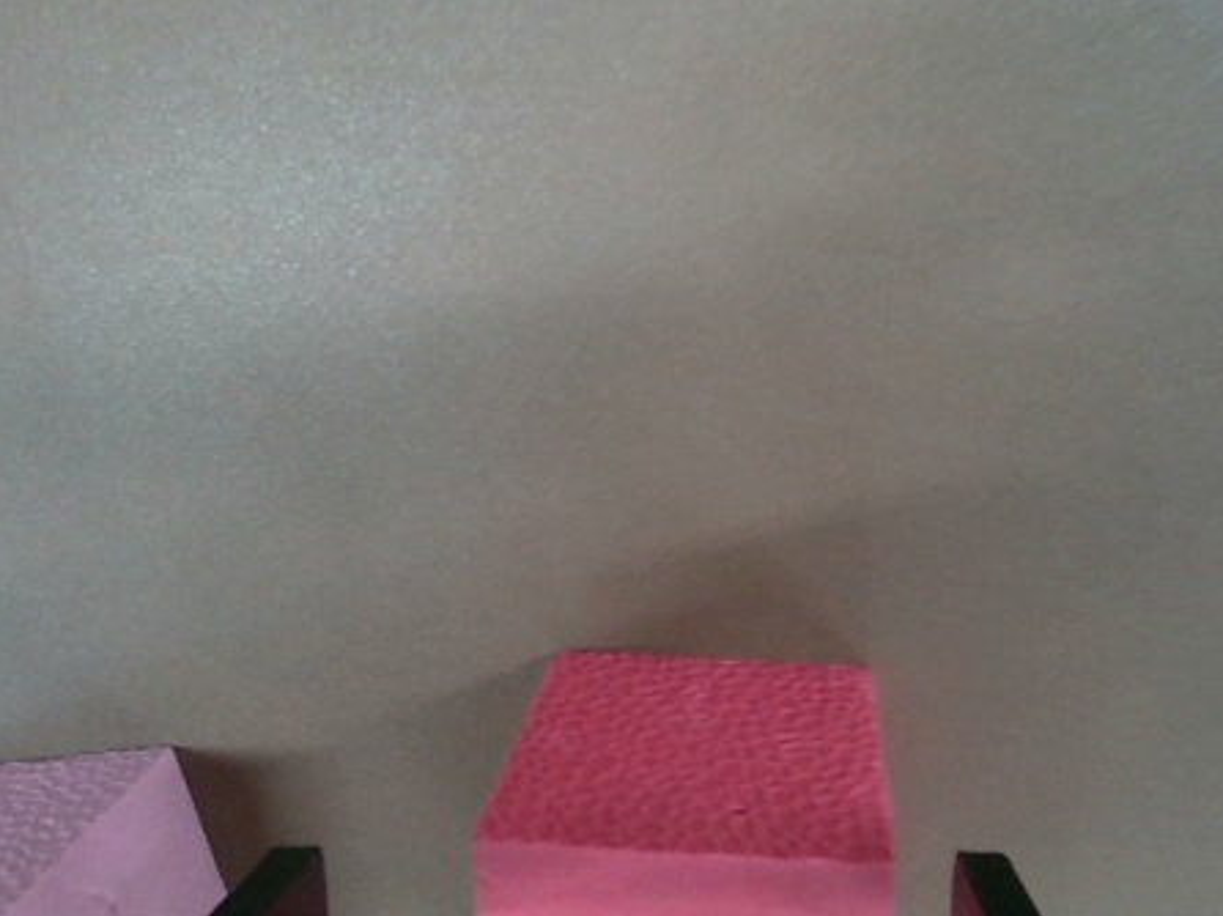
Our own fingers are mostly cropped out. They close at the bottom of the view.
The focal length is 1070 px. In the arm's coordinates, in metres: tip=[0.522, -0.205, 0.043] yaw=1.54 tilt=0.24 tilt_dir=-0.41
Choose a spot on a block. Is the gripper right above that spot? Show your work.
Block: at (686, 815)
Spot straight below the gripper: (638, 912)
Error right in the picture ≈ 0.008 m
Error up in the picture ≈ 0.019 m
Picture right, in the arm's axes = (cos(yaw), sin(yaw)) = (cos(1.54), sin(1.54)) = (0.031, 1.000)
Picture up, in the arm's axes = (-sin(yaw), cos(yaw)) = (-1.000, 0.031)
Move = error right × picture right + error up × picture up = 0.008 × (0.031, 1.000) + 0.019 × (-1.000, 0.031) = (-0.019, 0.009) m
Goal = tip + move = (0.522, -0.205) + (-0.019, 0.009) = (0.503, -0.196) m
Distance to move = √((-0.019)² + 0.009²) = 0.021 m
Lined up (within 0.02 m)? 0.021 ≥ 0.02, so no
